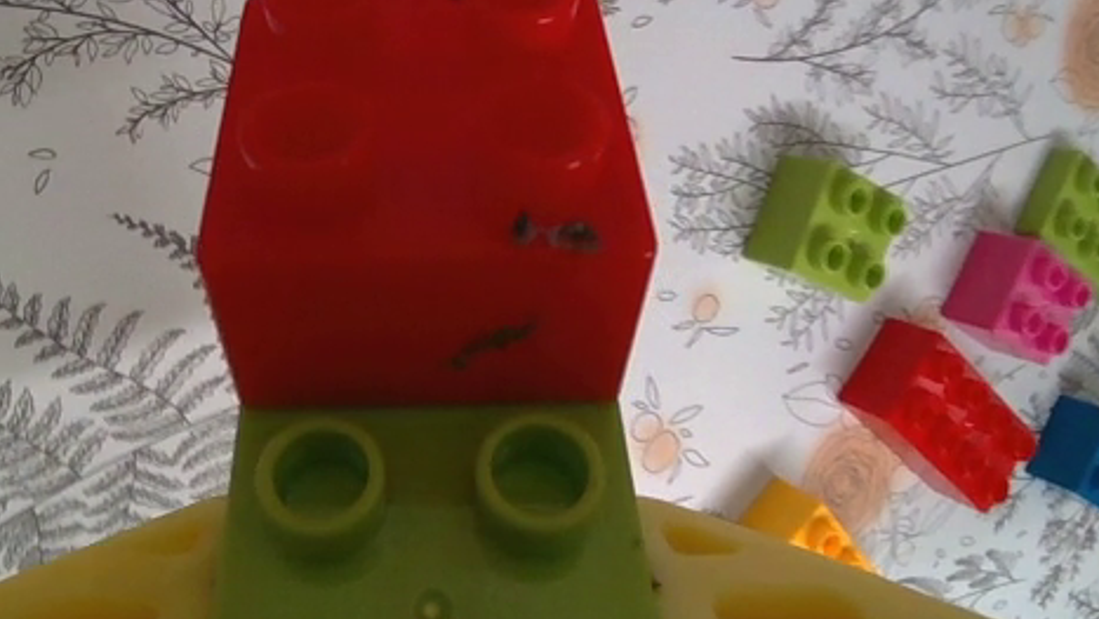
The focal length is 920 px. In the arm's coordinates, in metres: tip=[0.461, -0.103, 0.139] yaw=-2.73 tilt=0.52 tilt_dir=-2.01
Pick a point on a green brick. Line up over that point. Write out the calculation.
Green brick: at (438, 601)
Going straight down, the gripper lands at: (217, 309)
Error right in the picture ≈ -0.011 m, after correcting for the viewing angle (in raw pixels, the point is right of the landing spot)
Error up in the picture ≈ 0.010 m, after correcting for the viewing angle (in raw pixels, the point is below the landing spot)
Picture right, in the arm's axes = (cos(yaw), sin(yaw)) = (cos(-2.73), sin(-2.73)) = (-0.916, -0.400)
Picture up, in the arm's axes = (-sin(yaw), cos(yaw)) = (0.400, -0.916)
Move = error right · picture right + error up · picture up = -0.011 · (-0.916, -0.400) + 0.010 · (0.400, -0.916) = (0.014, -0.005) m
Target = tip + move = (0.461, -0.103) + (0.014, -0.005) = (0.475, -0.108) m
Length of the move = √(0.014² + (-0.005)²) = 0.015 m
Lined up before the move (within 0.02 m)? 0.015 < 0.02, so yes
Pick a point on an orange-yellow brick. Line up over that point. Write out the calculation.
Orange-yellow brick: at (782, 511)
Going straight down, the gripper lands at: (217, 309)
Error right in the picture ≈ 0.159 m
Error up in the picture ≈ -0.077 m
Picture right, in the arm's axes = (cos(yaw), sin(yaw)) = (cos(-2.73), sin(-2.73)) = (-0.916, -0.400)
Picture up, in the arm's axes = (-sin(yaw), cos(yaw)) = (0.400, -0.916)
Move = error right · picture right + error up · picture up = 0.159 · (-0.916, -0.400) + (-0.077) · (0.400, -0.916) = (-0.176, 0.007) m
Target = tip + move = (0.461, -0.103) + (-0.176, 0.007) = (0.285, -0.096) m
Length of the move = √((-0.176)² + 0.007²) = 0.176 m
Lined up before the move (within 0.02 m)? 0.176 ≥ 0.02, so no
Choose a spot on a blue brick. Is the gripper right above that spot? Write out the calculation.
Blue brick: at (1097, 455)
Going straight down, the gripper lands at: (217, 309)
Error right in the picture ≈ 0.292 m
Error up in the picture ≈ -0.081 m
Picture right, in the arm's axes = (cos(yaw), sin(yaw)) = (cos(-2.73), sin(-2.73)) = (-0.916, -0.400)
Picture up, in the arm's axes = (-sin(yaw), cos(yaw)) = (0.400, -0.916)
Move = error right · picture right + error up · picture up = 0.292 · (-0.916, -0.400) + (-0.081) · (0.400, -0.916) = (-0.300, -0.043) m
Target = tip + move = (0.461, -0.103) + (-0.300, -0.043) = (0.161, -0.146) m
Length of the move = √((-0.300)² + (-0.043)²) = 0.303 m
Lined up (within 0.02 m)? 0.303 ≥ 0.02, so no
